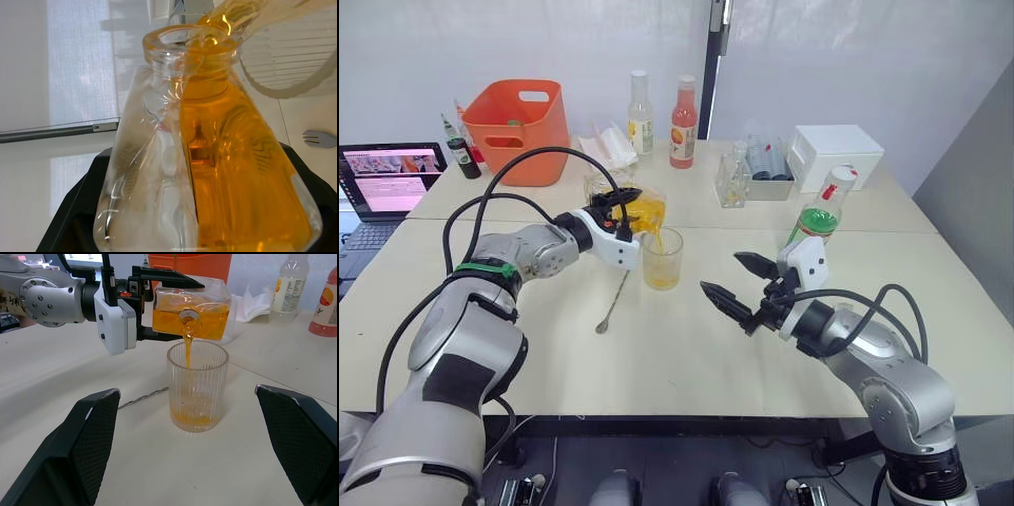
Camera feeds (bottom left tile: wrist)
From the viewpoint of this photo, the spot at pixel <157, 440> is 0.25 m away.
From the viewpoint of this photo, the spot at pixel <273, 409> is 0.09 m away.
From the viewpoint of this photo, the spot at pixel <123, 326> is 0.20 m away.
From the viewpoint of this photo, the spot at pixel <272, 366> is 0.37 m away.
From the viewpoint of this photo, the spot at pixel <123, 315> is 0.19 m away.
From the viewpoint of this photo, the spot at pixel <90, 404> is 0.07 m away.
